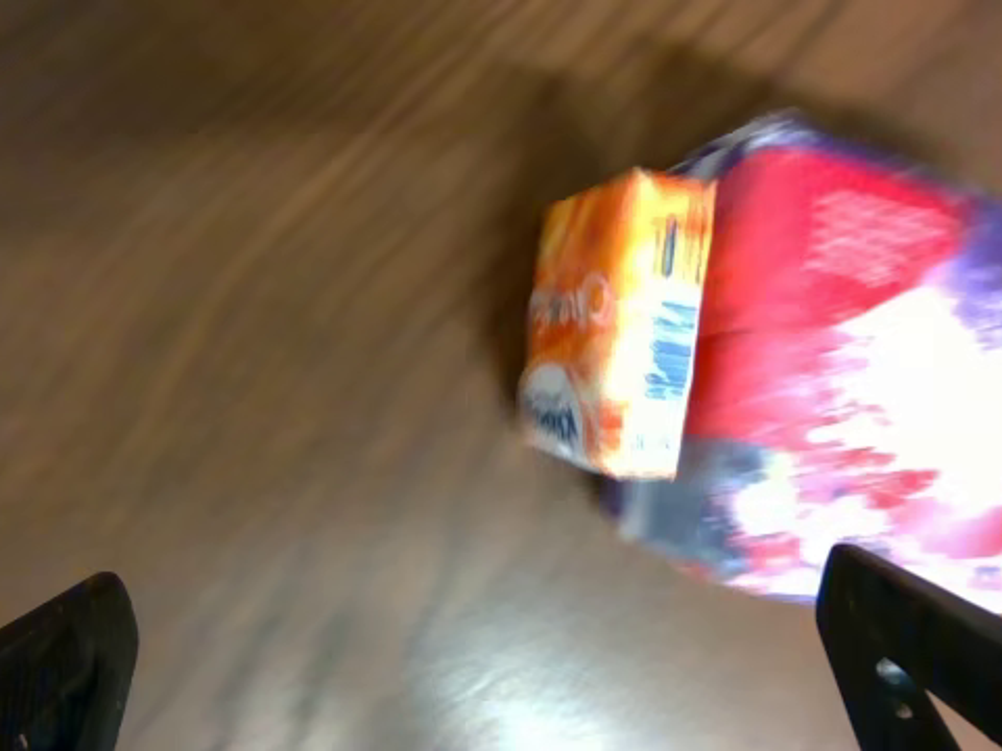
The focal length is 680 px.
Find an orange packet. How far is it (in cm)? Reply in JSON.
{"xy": [625, 240], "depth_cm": 16.4}
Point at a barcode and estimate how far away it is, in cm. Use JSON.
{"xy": [677, 320], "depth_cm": 16.7}
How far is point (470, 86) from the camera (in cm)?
20.8
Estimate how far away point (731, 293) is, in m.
0.18
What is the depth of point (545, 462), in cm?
22.4
